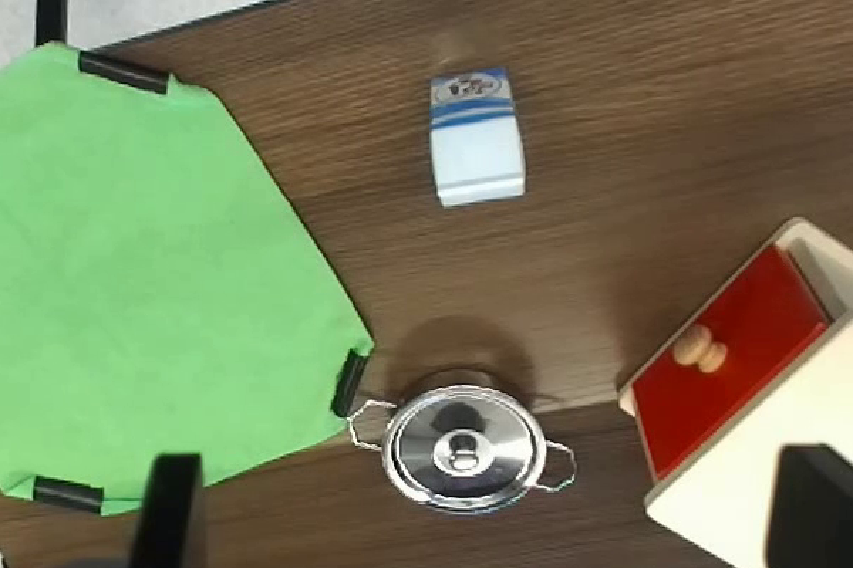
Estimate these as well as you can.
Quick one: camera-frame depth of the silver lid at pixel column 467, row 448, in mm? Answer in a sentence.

From the lens, the silver lid at pixel column 467, row 448 is about 666 mm away.

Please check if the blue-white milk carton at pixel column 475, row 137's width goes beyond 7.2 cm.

Nope.

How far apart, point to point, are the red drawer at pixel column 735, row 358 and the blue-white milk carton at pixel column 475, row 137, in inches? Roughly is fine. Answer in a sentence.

The 3D distance between the red drawer at pixel column 735, row 358 and the blue-white milk carton at pixel column 475, row 137 comes to 7 in.

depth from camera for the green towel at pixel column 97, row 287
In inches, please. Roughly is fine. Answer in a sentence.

In camera coordinates, the green towel at pixel column 97, row 287 has a depth of 25 in.

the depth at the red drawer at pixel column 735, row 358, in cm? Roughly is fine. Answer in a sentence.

The red drawer at pixel column 735, row 358 lies at roughly 54 cm from the camera.

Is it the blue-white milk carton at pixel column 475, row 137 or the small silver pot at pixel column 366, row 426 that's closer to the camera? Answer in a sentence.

Of the two, the blue-white milk carton at pixel column 475, row 137 and the small silver pot at pixel column 366, row 426, the one nearest the camera is the blue-white milk carton.

